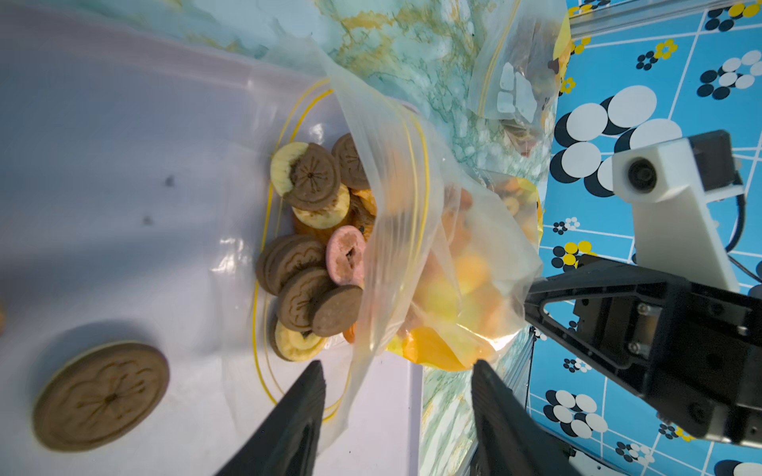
Looking at this photo, what's the depth of the ziploc bag at x=310, y=101, in cm? Just the number.

14.3

Relative to my gripper, is the ziploc bag at x=310, y=101 on the left or the right?

left

What vertical jog, in the end effector's frame, puts the fingertips in line with the ziploc bag at x=310, y=101, in cm? Just the number. Use signs: + is down.

-7.8

